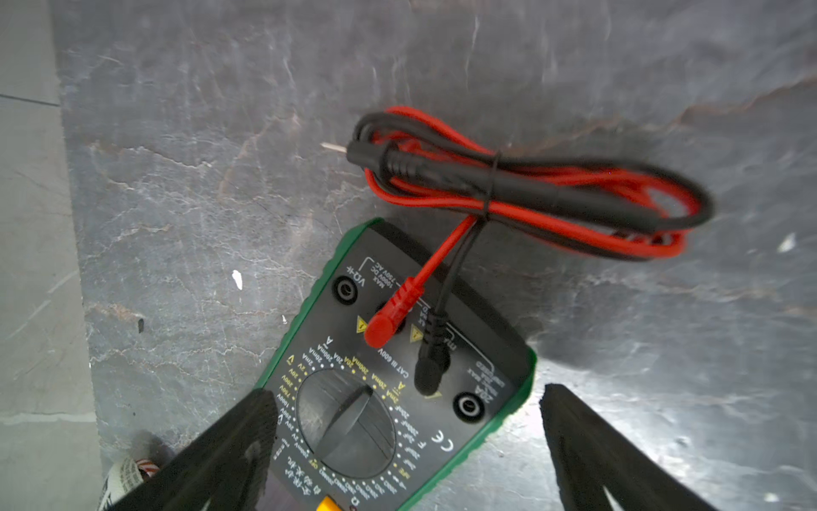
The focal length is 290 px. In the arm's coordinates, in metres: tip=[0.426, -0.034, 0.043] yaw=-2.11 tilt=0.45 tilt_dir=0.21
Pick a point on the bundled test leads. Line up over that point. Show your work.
Bundled test leads: pixel (530, 190)
Going straight down, the gripper lands at: (412, 396)
Offset right in the picture ≈ 0.034 m
Offset up in the picture ≈ 0.066 m
Picture right, in the arm's axes = (cos(yaw), sin(yaw)) = (cos(-2.11), sin(-2.11)) = (-0.513, -0.858)
Picture up, in the arm's axes = (-sin(yaw), cos(yaw)) = (0.858, -0.513)
Move = offset right × picture right + offset up × picture up = 0.034 × (-0.513, -0.858) + 0.066 × (0.858, -0.513) = (0.039, -0.063) m
Target = tip + move = (0.426, -0.034) + (0.039, -0.063) = (0.465, -0.097) m
Distance to move = √(0.039² + (-0.063)²) = 0.074 m
Lined up to begin with (within 0.02 m)? 0.074 ≥ 0.02, so no
